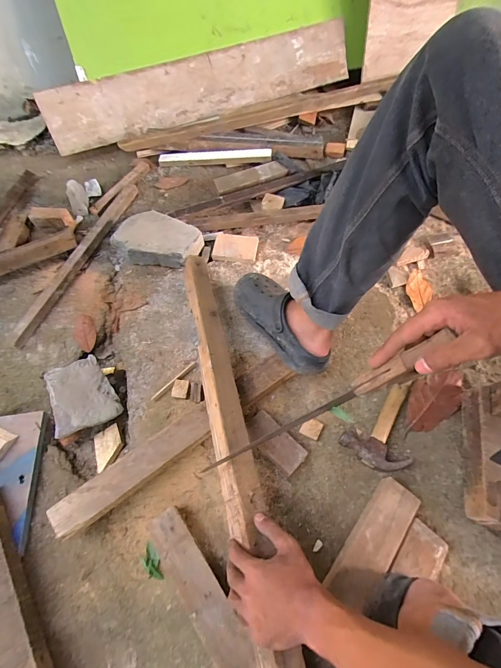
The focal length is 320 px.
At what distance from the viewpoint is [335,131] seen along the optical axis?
1141 millimetres

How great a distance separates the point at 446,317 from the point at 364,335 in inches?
17.38

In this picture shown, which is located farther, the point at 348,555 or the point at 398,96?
the point at 348,555

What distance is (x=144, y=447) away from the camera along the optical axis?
57.6 cm

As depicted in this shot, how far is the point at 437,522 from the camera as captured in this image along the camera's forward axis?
0.559 metres

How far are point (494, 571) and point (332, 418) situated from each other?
0.337 meters

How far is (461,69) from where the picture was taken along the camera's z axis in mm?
336

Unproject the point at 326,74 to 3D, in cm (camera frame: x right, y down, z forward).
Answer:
(27.2, -93.1, 116.8)

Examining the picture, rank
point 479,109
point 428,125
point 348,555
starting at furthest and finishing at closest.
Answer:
point 348,555 > point 428,125 > point 479,109

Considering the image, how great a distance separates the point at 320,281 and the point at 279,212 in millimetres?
419

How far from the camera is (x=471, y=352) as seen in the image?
28.5 centimetres

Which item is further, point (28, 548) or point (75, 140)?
point (75, 140)

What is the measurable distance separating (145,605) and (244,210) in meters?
0.903

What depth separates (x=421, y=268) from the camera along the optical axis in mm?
840

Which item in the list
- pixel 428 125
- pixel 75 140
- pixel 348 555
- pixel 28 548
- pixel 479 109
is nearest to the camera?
pixel 479 109

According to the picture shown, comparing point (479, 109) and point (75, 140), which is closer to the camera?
point (479, 109)

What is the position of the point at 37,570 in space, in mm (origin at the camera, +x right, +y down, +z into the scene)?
(-354, 393, 540)

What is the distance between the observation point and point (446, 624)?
1.069 feet

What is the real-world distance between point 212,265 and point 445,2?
128.9 centimetres

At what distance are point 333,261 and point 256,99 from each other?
90.3 centimetres

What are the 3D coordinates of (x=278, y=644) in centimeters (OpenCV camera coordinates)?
(3.2, 36.0, 37.6)

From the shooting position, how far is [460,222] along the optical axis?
1.228ft

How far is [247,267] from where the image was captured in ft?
2.738
